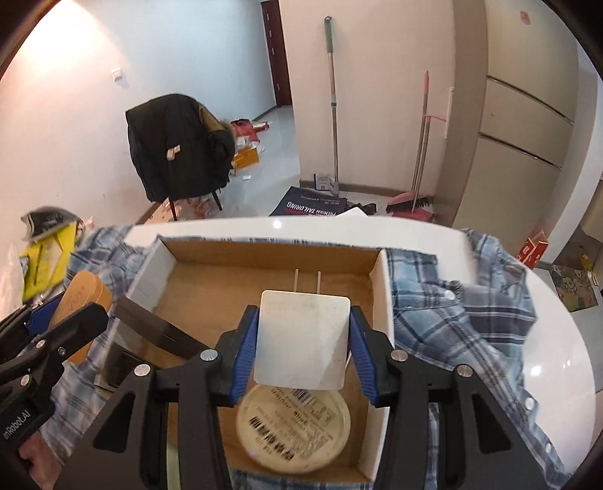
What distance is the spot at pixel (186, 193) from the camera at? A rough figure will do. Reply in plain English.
That's 4 ft.

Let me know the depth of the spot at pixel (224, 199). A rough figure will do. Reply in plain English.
Approximately 6 ft.

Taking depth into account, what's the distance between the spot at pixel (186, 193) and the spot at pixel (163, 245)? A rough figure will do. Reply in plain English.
Around 4 ft, point to point.

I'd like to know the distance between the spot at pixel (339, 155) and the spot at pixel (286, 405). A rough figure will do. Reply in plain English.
My estimate is 5 ft.

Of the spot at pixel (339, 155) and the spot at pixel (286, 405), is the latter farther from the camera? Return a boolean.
False

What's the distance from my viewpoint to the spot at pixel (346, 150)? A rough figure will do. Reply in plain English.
Roughly 4 ft from the viewpoint.

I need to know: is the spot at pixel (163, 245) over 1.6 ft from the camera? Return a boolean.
False

